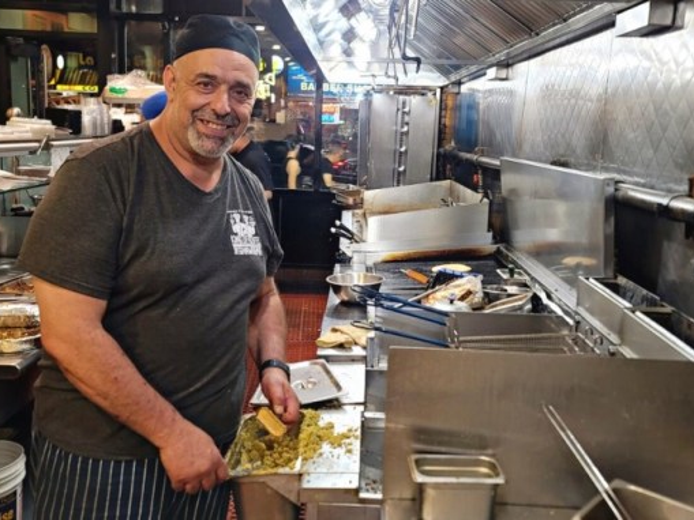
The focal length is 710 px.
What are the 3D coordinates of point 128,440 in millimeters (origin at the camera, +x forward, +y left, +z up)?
(1696, 509, -422)

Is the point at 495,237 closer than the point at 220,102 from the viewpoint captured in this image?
No

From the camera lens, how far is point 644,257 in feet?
7.68

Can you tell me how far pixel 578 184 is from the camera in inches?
104

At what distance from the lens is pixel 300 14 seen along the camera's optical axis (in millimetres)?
3308

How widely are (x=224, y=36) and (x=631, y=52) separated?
1516 mm

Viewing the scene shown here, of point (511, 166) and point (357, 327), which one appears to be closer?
point (357, 327)

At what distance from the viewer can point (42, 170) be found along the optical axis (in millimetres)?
3973

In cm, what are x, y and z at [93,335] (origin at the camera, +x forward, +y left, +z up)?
(157, 55, -16)

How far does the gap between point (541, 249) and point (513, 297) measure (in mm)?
429

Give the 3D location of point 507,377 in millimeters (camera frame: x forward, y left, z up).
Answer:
(1465, -333, -244)

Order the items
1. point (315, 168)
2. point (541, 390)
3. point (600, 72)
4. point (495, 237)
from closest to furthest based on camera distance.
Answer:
point (541, 390), point (600, 72), point (495, 237), point (315, 168)

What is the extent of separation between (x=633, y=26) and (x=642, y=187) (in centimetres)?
51

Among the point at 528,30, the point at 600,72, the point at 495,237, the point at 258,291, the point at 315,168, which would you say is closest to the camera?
the point at 258,291

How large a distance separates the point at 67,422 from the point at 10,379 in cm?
110

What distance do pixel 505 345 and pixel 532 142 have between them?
6.56 ft

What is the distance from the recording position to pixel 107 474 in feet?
5.59

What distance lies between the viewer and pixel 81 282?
1.55m

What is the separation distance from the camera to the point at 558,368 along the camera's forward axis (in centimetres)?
144

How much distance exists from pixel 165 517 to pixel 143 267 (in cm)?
64

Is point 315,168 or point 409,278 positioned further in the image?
point 315,168

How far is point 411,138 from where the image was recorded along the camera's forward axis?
782cm

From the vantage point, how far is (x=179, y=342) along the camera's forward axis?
1.73 meters
